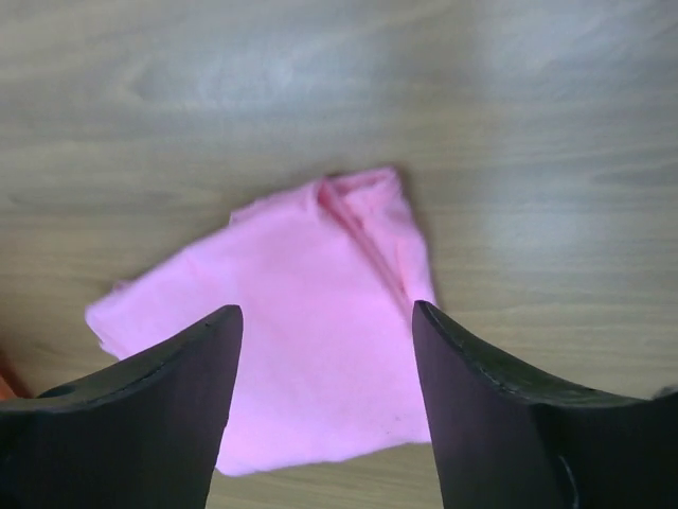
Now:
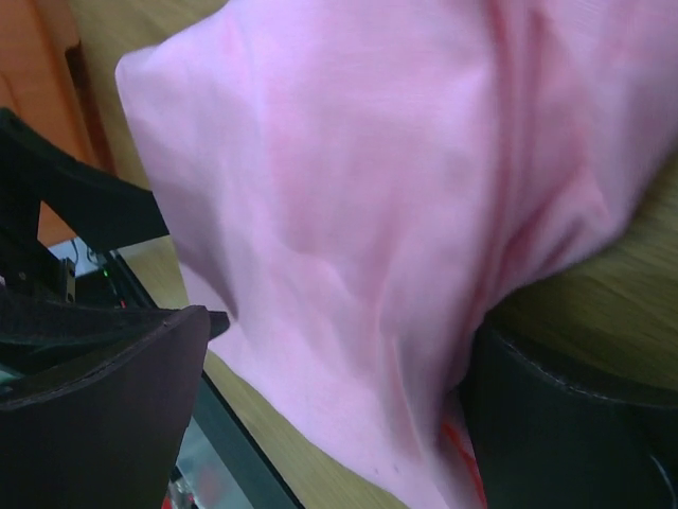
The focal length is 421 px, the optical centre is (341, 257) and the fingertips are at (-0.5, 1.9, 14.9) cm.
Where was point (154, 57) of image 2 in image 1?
[123, 299]
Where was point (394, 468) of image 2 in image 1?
[397, 419]
